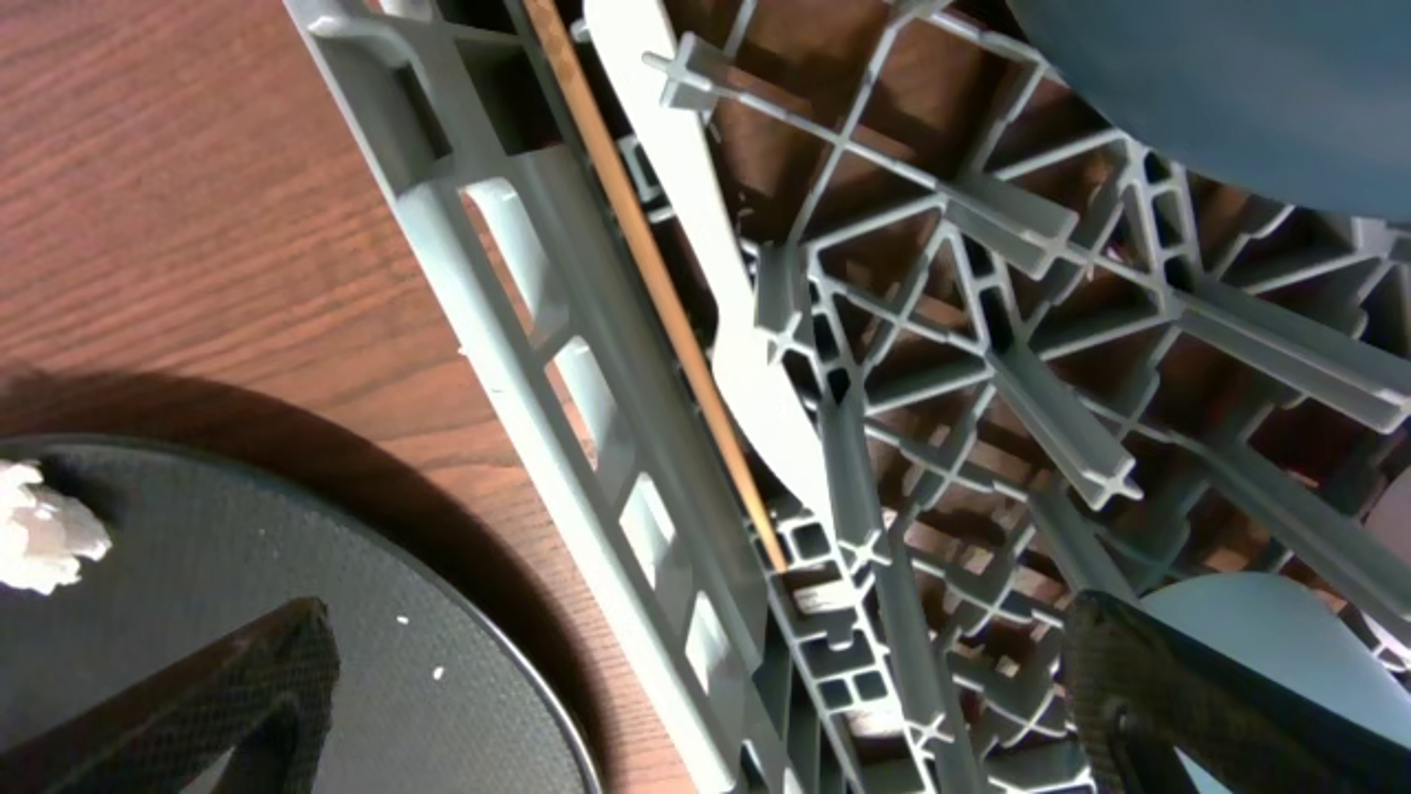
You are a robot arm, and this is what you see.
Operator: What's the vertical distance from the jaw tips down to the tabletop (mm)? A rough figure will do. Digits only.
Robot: 155
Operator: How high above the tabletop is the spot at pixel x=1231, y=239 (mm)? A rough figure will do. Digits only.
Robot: 17
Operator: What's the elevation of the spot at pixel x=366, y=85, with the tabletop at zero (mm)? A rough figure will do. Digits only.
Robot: 92
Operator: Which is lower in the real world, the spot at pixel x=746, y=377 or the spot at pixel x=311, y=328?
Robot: spot at pixel x=311, y=328
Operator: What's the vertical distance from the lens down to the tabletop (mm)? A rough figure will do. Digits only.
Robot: 229
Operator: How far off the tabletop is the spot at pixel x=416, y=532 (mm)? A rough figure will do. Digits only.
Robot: 0
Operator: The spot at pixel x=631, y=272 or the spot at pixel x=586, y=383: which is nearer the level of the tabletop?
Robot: spot at pixel x=631, y=272
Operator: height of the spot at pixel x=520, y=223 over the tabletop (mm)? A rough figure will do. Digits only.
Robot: 65
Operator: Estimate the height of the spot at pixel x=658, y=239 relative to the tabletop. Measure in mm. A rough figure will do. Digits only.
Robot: 15
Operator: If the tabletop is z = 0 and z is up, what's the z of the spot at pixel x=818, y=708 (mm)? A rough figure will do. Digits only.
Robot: 21
